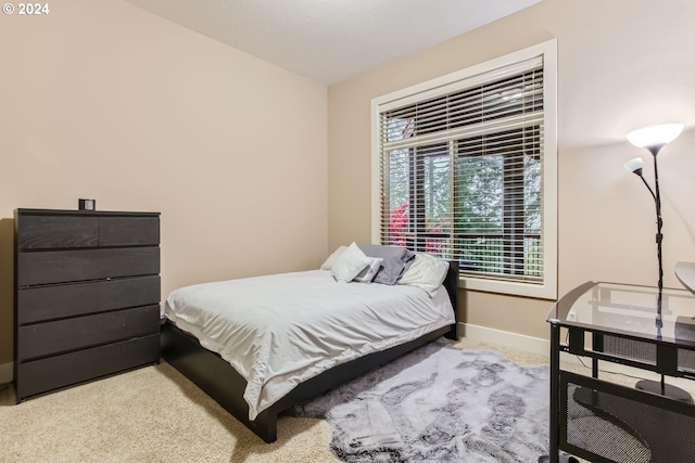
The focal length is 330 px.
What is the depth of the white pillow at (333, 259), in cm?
358.2
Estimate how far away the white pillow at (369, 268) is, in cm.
298.2
